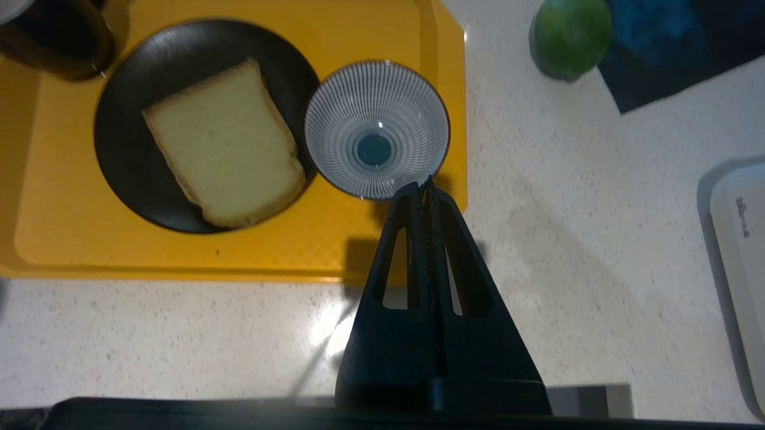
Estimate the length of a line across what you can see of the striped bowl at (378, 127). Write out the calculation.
Real span: about 11.5 cm
Opposite edges: (312, 158), (440, 99)
Span in pixels = sqrt((440 - 312)^2 + (158 - 99)^2) = 141 px
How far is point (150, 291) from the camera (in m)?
0.336
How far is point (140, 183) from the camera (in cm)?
33.6
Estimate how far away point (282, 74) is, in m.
0.361
